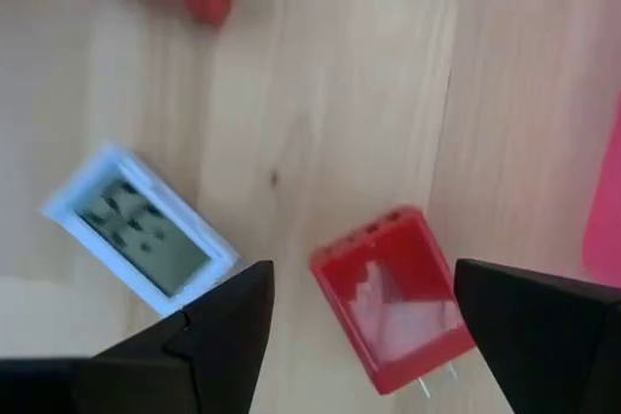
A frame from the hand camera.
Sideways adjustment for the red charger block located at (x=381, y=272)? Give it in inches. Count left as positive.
-0.3

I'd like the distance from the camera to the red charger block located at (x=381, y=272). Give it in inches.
6.0

